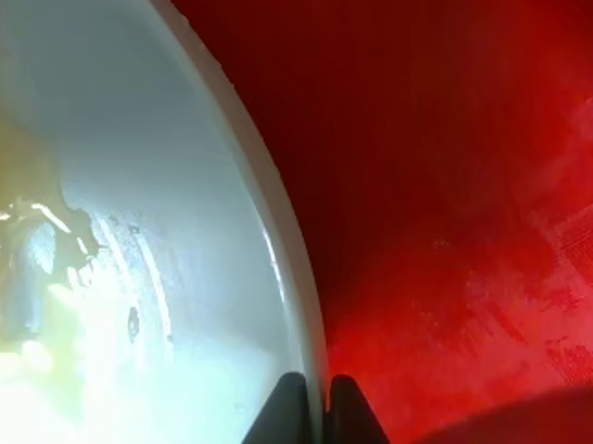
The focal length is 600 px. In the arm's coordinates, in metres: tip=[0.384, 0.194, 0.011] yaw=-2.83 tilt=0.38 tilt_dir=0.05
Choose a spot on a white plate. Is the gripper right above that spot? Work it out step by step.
White plate: at (167, 169)
Spot straight below the gripper: (347, 347)
Error right in the picture ~ -0.036 m
Error up in the picture ~ 0.031 m
Picture right, in the arm's axes = (cos(yaw), sin(yaw)) = (cos(-2.83), sin(-2.83)) = (-0.952, -0.307)
Picture up, in the arm's axes = (-sin(yaw), cos(yaw)) = (0.307, -0.952)
Move = error right * picture right + error up * picture up = -0.036 * (-0.952, -0.307) + 0.031 * (0.307, -0.952) = (0.044, -0.018) m
Goal = tip + move = (0.384, 0.194) + (0.044, -0.018) = (0.428, 0.176) m
Length of the move = sqrt(0.044**2 + (-0.018)**2) = 0.048 m
Lined up (within 0.02 m)? 0.048 >= 0.02, so no
